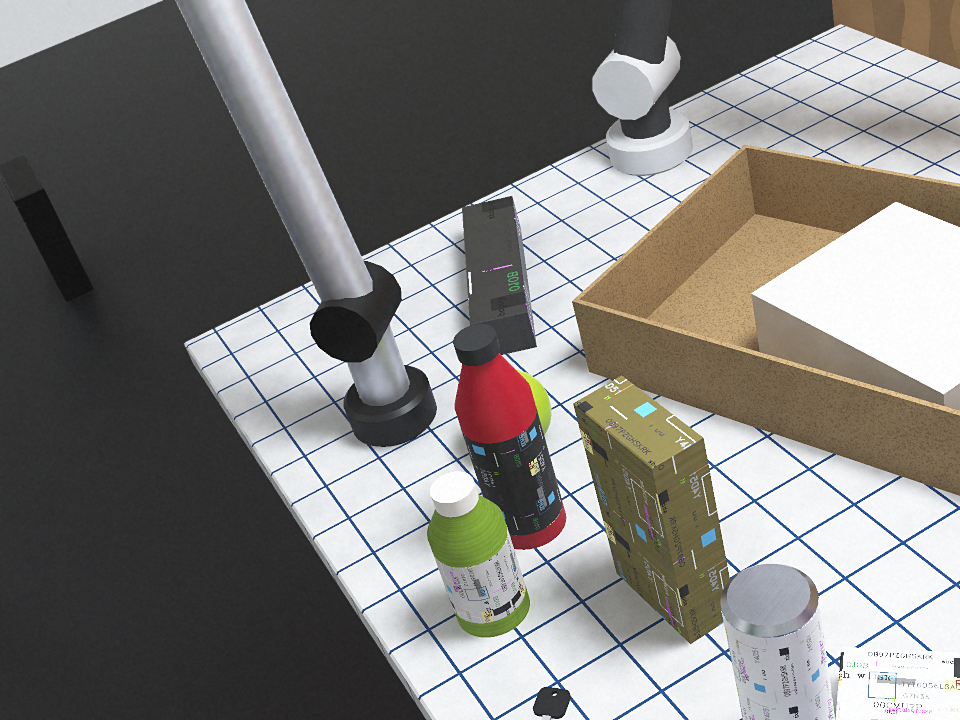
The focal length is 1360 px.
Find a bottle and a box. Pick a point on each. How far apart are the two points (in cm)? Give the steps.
Bottle: pixel (476, 558), depth ≈ 89.9 cm
Box: pixel (498, 273), depth ≈ 123.5 cm
Gap across the image ≈ 21.1 cm
Depth gap = 123.5 − 89.9 = 33.6 cm
Total distance = √(gap across the image² + depth gap²) = √(21.1² + 33.6²) = 39.7 cm
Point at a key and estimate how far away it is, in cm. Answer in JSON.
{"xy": [551, 703], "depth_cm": 88.3}
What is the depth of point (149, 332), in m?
3.243
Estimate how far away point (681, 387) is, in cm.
108.2
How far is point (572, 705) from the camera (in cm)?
88.1
